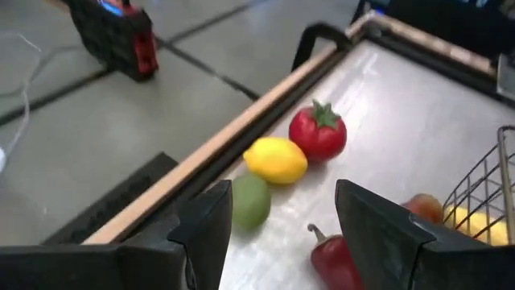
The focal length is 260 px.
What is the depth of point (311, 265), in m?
0.257
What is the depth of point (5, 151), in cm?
118.0
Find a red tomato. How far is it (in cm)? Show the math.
Position in the image: (317, 126)
Edges: (301, 109), (336, 155)
Size in pixels = √((336 − 301)² + (155 − 109)²) = 58 px
Actual size ≈ 6.9 cm
Depth = focal length × actual size ÷ size in pixels = 260 × 6.9 ÷ 58 = 30.9 cm
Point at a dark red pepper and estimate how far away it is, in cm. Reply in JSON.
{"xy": [331, 258], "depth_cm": 22.9}
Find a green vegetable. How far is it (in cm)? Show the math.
Position in the image: (251, 192)
Edges: (251, 173), (252, 229)
Size in pixels = √((252 − 251)² + (229 − 173)²) = 56 px
Actual size ≈ 5.5 cm
Depth = focal length × actual size ÷ size in pixels = 260 × 5.5 ÷ 56 = 25.5 cm
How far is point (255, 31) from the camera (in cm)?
224.8
